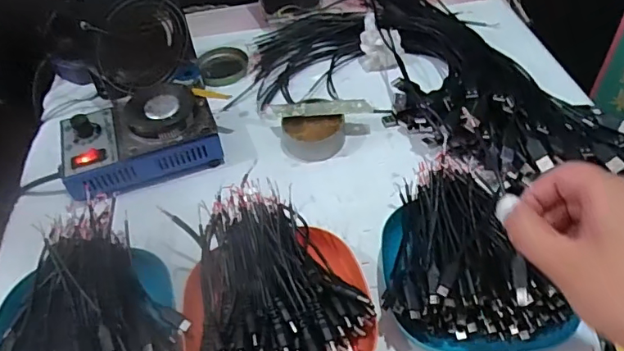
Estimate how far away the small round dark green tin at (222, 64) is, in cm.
64.2
